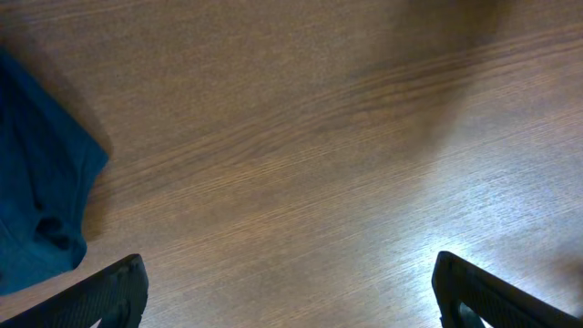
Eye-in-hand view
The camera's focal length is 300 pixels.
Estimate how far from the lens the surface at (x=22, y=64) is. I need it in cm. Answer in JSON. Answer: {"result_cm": 26.0}
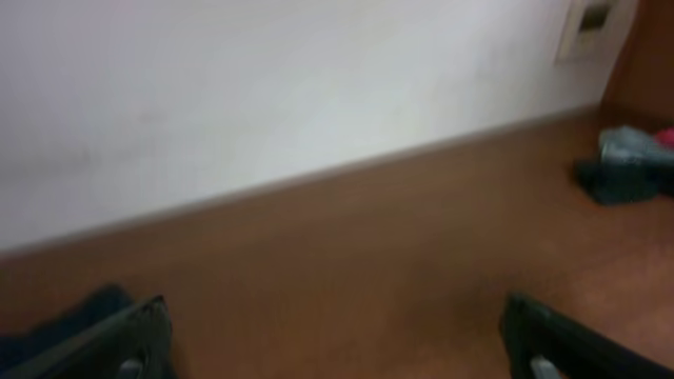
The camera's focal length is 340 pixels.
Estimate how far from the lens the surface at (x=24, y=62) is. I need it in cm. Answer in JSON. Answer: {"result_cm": 44.9}
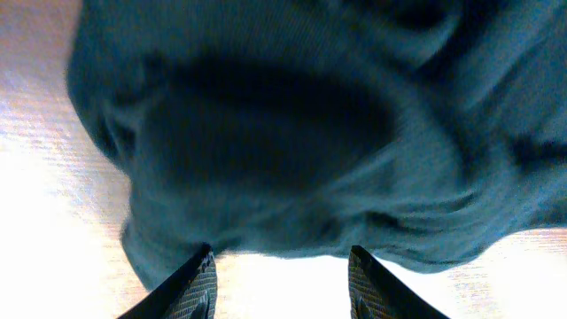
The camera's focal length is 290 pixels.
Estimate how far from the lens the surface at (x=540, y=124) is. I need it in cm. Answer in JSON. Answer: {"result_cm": 13.6}
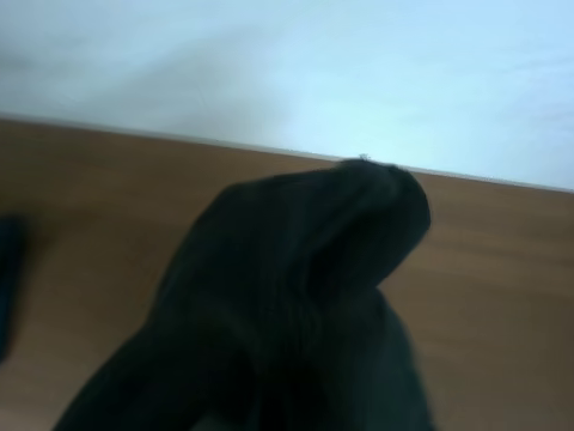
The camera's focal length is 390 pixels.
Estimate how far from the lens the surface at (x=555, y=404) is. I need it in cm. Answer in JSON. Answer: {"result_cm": 40.4}
